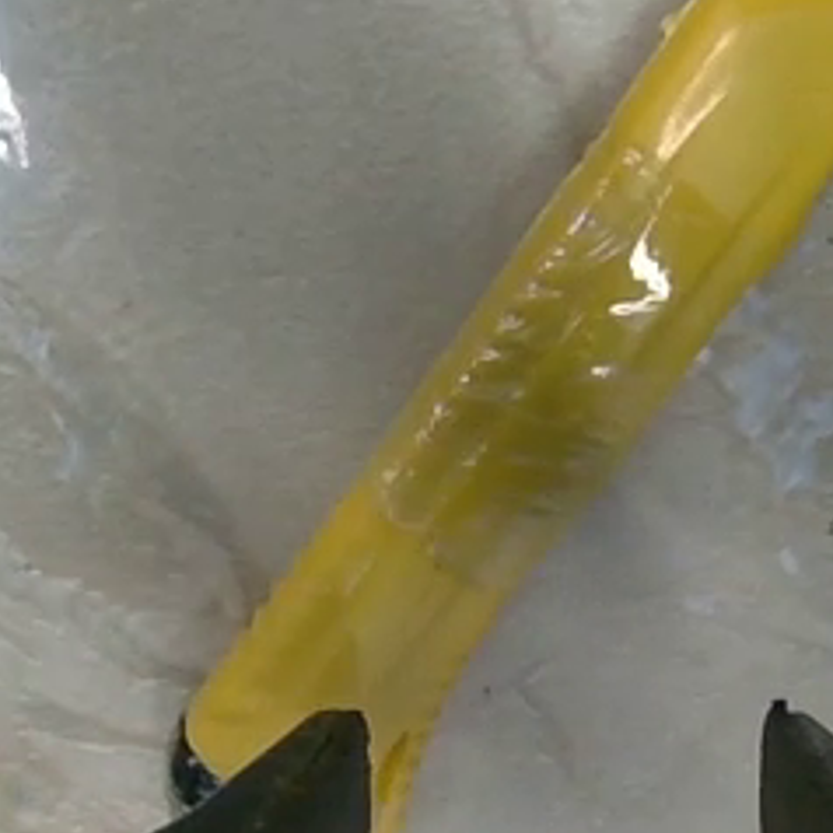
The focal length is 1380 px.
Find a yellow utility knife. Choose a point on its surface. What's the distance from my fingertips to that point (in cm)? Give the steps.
Where the fingertips would meet: pixel (560, 736), depth ≈ 14.9 cm
Yellow utility knife: pixel (736, 127), depth ≈ 13.4 cm
Ahead = object depth - fingertip depth = 13.4 - 14.9 = -1.5 cm
Right of the fingertips ≈ 1.7 cm
Down from the fingertips ≈ -6.1 cm
Total distance = sqrt(ahead^2 + right^2 + down^2) = sqrt((-1.5)^2 + 1.7^2 + (-6.1)^2) = 6.5 cm
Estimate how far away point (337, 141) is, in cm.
13.8
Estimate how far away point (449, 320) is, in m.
0.151
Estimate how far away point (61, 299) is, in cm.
14.1
